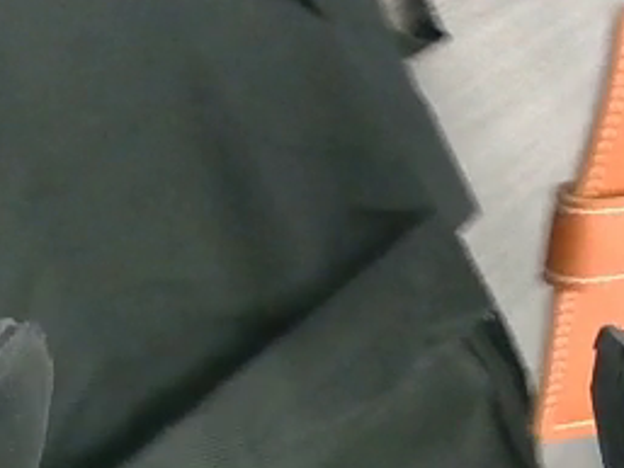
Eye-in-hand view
Comparing the surface at [52, 311] with the surface at [457, 66], the nearer to the camera is the surface at [52, 311].
From where the picture was taken, the surface at [195, 418] is about 26.3 cm away.
The surface at [263, 18] has a depth from the camera of 31.9 cm.
As the crow flies, the surface at [326, 161] to the surface at [263, 18] is 5.3 cm.
Looking at the surface at [326, 391] and the surface at [18, 362], the one further back is the surface at [326, 391].
As the crow flies, the surface at [457, 66] to the surface at [326, 391] is 26.4 cm.
